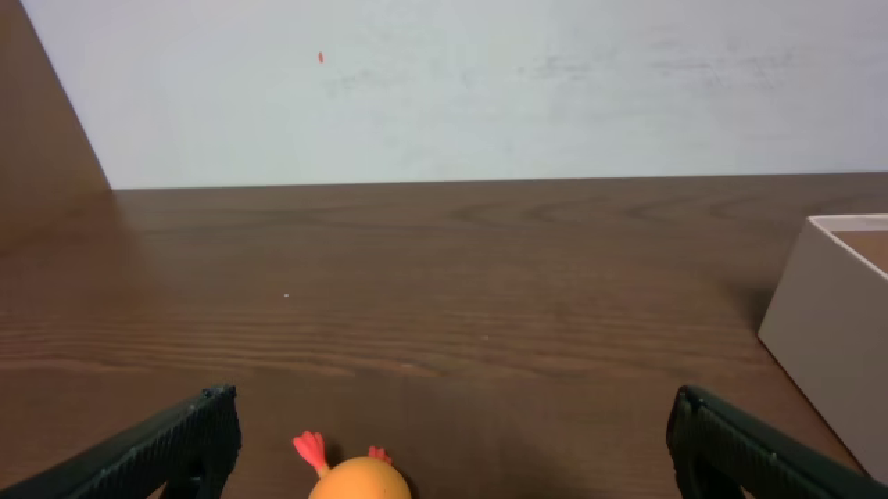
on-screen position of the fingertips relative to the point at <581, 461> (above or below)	above
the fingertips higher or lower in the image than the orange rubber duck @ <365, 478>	higher
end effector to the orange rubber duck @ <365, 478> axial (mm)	74
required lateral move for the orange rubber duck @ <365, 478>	left
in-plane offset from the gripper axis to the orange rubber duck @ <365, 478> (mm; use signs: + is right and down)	-38, 120
